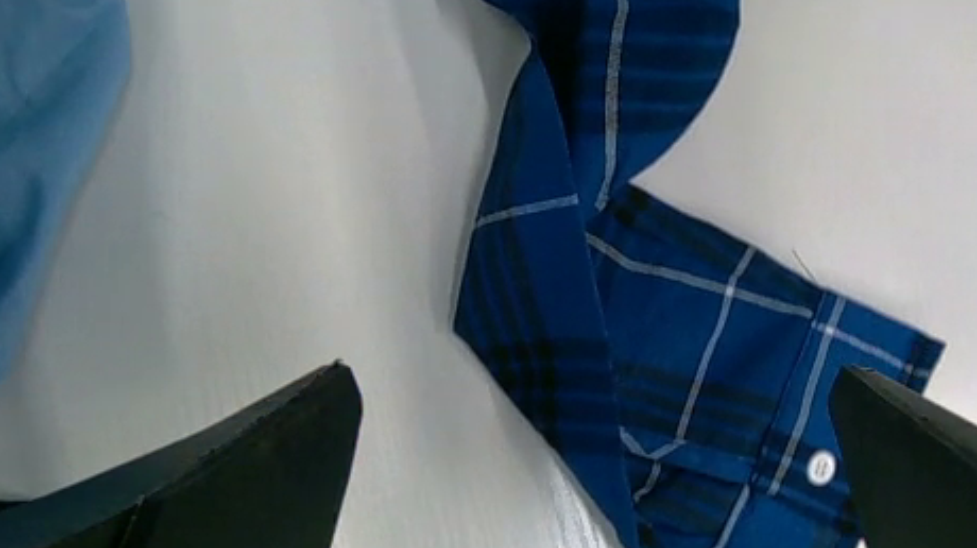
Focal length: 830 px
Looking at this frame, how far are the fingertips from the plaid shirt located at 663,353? The plaid shirt is located 0.160 meters from the end effector's fingertips.
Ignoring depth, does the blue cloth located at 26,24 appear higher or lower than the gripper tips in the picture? The blue cloth located at 26,24 is higher in the picture.
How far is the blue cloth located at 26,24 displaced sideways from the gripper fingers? Compared with the fingertips, the blue cloth located at 26,24 sits off to the side by 0.182 meters left.
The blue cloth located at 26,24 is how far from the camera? In camera coordinates, the blue cloth located at 26,24 has a depth of 0.258 meters.
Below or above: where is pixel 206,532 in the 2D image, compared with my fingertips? Pixel 206,532 appears below the fingertips in the 2D image.
